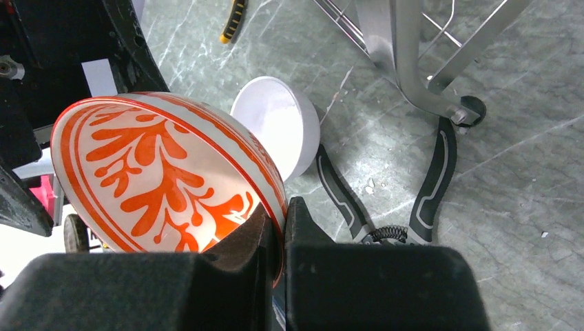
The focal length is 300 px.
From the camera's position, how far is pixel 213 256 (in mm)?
74

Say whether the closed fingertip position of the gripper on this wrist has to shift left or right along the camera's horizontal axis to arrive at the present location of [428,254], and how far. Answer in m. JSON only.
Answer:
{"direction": "right", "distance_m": 0.021}

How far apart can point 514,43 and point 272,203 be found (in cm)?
20.5

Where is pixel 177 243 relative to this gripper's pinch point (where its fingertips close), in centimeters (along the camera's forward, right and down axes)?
(3.0, -6.6, 2.9)

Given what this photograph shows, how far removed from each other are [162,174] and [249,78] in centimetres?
24.3

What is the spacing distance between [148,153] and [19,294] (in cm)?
14.4

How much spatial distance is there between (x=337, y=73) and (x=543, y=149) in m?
0.180

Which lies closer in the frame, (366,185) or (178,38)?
(366,185)

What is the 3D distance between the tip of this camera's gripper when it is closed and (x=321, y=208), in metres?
0.177

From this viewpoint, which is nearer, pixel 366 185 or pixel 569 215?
pixel 569 215

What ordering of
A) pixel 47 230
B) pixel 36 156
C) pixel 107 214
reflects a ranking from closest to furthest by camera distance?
1. pixel 47 230
2. pixel 107 214
3. pixel 36 156

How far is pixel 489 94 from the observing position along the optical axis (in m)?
0.213

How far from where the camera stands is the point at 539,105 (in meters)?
0.195

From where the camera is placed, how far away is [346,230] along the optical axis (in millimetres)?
301

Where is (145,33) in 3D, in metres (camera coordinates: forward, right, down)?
(0.591, -0.302, -0.260)

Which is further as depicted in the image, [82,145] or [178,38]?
[178,38]

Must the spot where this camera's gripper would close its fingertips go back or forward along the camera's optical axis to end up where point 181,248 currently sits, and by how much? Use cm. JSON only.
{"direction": "forward", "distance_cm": 3.0}

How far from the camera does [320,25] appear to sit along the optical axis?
0.308 metres

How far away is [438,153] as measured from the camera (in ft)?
0.757

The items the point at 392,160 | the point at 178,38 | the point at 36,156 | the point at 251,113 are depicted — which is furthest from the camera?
the point at 178,38

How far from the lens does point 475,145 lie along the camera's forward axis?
22.1 centimetres

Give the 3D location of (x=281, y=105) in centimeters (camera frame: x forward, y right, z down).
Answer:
(32.7, -1.8, -6.4)

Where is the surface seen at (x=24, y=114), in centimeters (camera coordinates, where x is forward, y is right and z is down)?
(16.9, -15.6, -2.8)

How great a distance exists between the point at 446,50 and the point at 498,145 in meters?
0.082

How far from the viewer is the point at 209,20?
1.446 ft

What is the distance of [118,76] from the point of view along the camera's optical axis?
20.3cm
